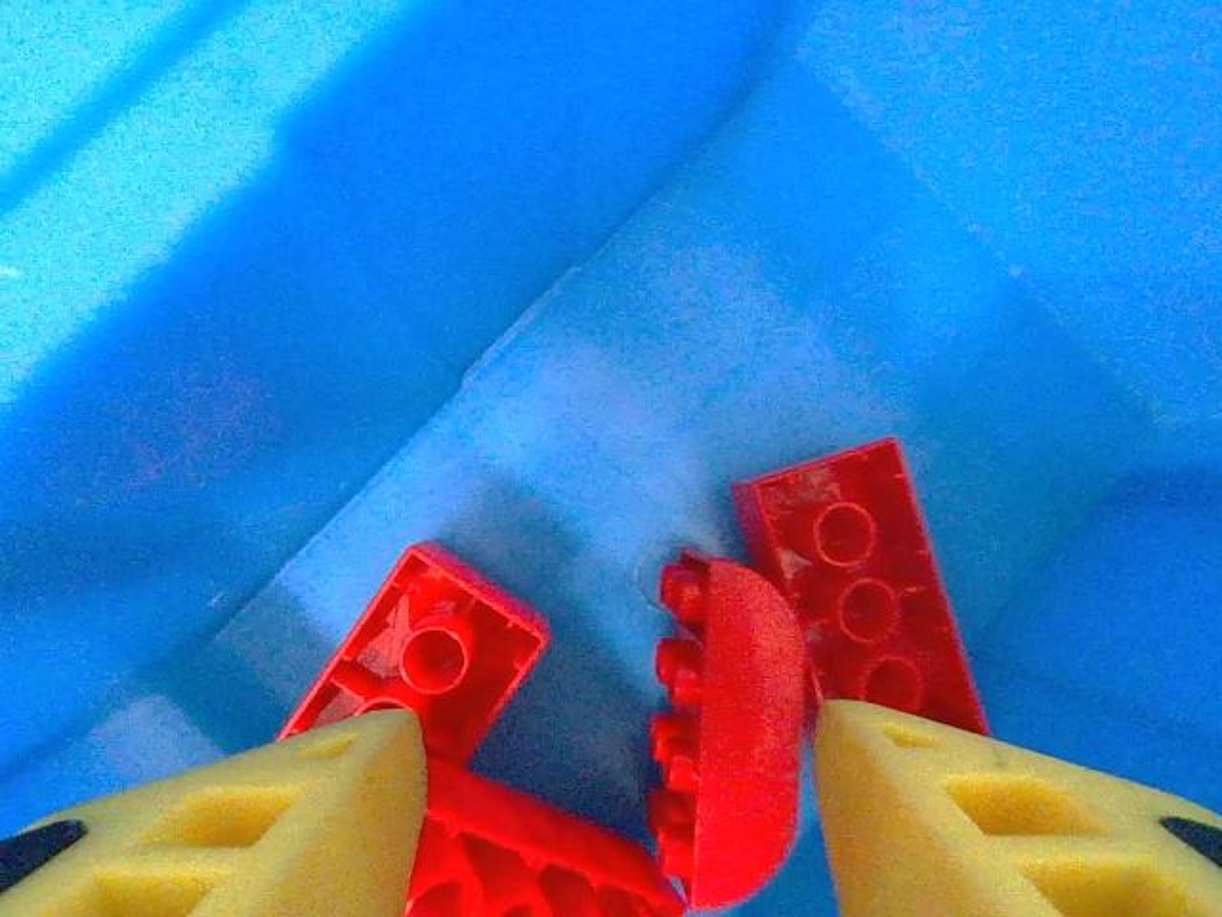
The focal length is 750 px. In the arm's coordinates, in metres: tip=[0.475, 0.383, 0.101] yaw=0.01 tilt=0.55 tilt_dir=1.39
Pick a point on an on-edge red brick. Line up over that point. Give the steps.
On-edge red brick: pixel (736, 746)
Spot straight below the gripper: (584, 654)
Offset right in the picture ≈ 0.024 m
Offset up in the picture ≈ -0.011 m
Picture right, in the arm's axes = (cos(yaw), sin(yaw)) = (cos(0.01), sin(0.01)) = (1.000, 0.010)
Picture up, in the arm's axes = (-sin(yaw), cos(yaw)) = (-0.010, 1.000)
Move = offset right · picture right + offset up · picture up = 0.024 · (1.000, 0.010) + (-0.011) · (-0.010, 1.000) = (0.024, -0.011) m
Target = tip + move = (0.475, 0.383) + (0.024, -0.011) = (0.499, 0.372) m
Distance to move = √(0.024² + (-0.011)²) = 0.026 m
Already lined up (within 0.02 m)? 0.026 ≥ 0.02, so no
